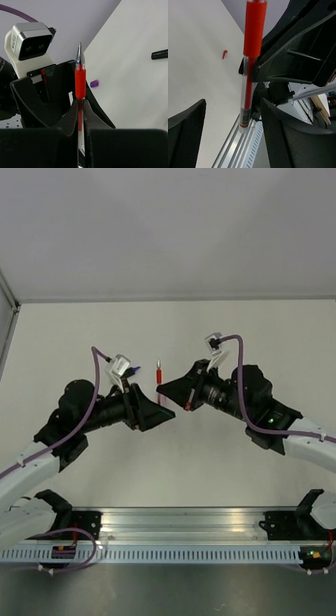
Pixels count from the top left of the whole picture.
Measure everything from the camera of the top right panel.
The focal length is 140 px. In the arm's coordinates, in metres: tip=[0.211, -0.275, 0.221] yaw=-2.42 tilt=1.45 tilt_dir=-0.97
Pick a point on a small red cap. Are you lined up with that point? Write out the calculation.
Small red cap: at (225, 54)
Going straight down, the gripper lands at: (231, 101)
Error right in the picture: about 0.155 m, after correcting for the viewing angle (in raw pixels, the point is left of the landing spot)
Error up in the picture: about 0.299 m
Picture right, in the arm's axes = (cos(yaw), sin(yaw)) = (cos(-2.42), sin(-2.42)) = (-0.751, -0.661)
Picture up, in the arm's axes = (-sin(yaw), cos(yaw)) = (0.661, -0.751)
Move = error right * picture right + error up * picture up = 0.155 * (-0.751, -0.661) + 0.299 * (0.661, -0.751) = (0.081, -0.327) m
New position = tip + move = (0.211, -0.275) + (0.081, -0.327) = (0.292, -0.602) m
Distance to move = sqrt(0.081^2 + (-0.327)^2) = 0.337 m
Lined up (within 0.02 m)? 0.337 >= 0.02, so no
